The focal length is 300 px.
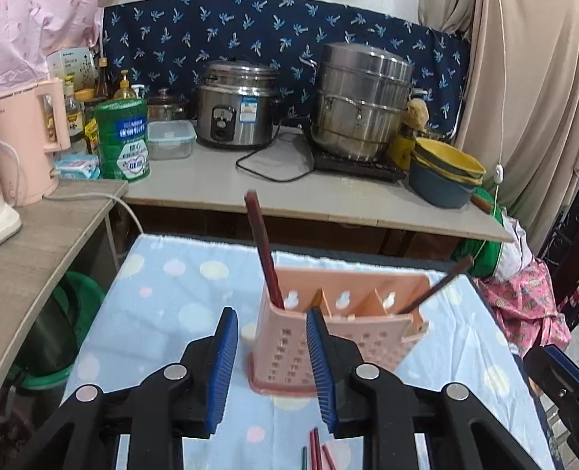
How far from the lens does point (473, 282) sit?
568 mm

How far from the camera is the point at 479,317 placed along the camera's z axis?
1.549 ft

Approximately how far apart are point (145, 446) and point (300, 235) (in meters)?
0.734

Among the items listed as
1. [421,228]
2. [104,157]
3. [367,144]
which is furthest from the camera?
[367,144]

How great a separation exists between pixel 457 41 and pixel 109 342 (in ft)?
4.598

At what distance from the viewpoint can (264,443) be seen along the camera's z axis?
0.853 feet

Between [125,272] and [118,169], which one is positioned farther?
[118,169]

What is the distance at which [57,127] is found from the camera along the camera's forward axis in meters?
0.432

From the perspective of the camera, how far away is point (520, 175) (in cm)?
104.1

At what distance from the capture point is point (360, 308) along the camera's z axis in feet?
1.084

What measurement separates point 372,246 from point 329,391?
31.98 inches

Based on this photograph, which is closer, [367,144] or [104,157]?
[104,157]

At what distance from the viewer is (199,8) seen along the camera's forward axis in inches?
31.74

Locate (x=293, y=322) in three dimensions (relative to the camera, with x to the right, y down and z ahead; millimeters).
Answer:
(4, 72, 242)

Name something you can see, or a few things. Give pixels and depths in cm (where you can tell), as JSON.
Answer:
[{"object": "steel steamer pot", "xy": [361, 100], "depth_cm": 70.9}, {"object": "blue dotted cloth", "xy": [173, 310], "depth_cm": 37.8}, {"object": "rice cooker", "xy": [239, 110], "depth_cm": 77.8}, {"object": "pink perforated utensil holder", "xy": [349, 335]}, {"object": "counter", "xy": [269, 188], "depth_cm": 69.3}, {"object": "pink kettle", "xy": [26, 144], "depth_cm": 39.3}]

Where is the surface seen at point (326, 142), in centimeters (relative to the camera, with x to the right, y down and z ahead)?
(10.7, -26.1, 82.0)

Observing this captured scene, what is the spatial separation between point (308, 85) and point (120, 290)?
3.152 ft

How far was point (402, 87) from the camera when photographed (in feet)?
2.299
